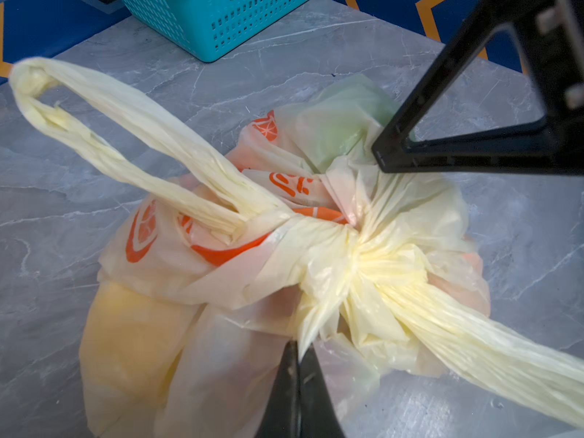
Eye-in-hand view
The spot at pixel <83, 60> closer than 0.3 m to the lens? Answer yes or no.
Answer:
No.
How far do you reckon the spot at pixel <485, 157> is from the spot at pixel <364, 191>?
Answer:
It comes to 0.047 m.
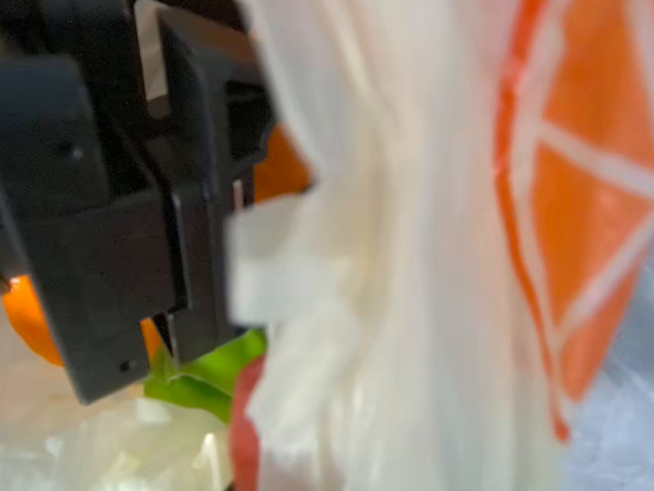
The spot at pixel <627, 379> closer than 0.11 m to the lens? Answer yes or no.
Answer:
No.
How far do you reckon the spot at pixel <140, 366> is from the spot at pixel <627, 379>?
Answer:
It comes to 0.170 m.
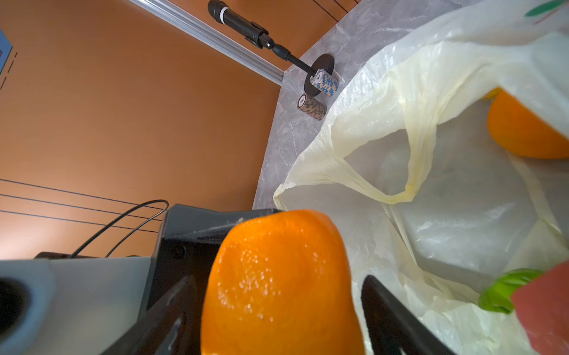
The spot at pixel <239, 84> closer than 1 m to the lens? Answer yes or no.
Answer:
Yes.
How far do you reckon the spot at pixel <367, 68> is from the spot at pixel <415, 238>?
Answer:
It comes to 0.210 m.
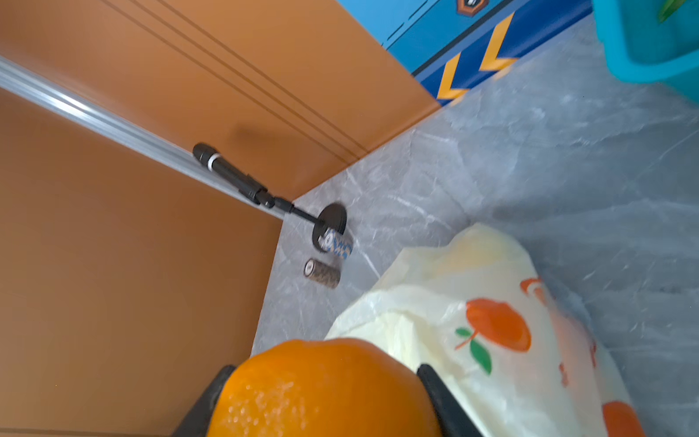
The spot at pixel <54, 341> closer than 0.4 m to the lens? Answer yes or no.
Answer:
No.
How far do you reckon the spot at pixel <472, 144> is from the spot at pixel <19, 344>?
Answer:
It comes to 0.911 m.
